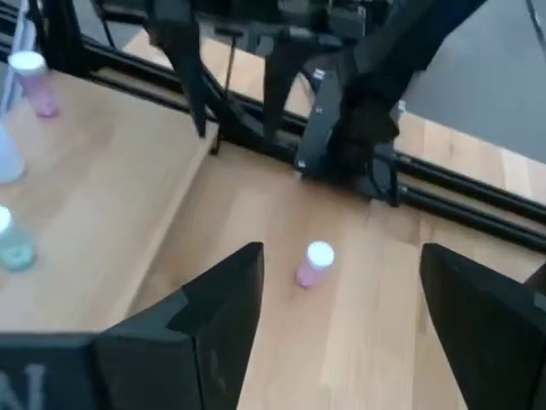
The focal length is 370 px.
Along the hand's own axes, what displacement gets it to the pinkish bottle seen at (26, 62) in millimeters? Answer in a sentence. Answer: The three-part move needed to put the fingertips on the pinkish bottle seen at (26, 62) is 272 mm to the left, 61 mm up and 258 mm forward.
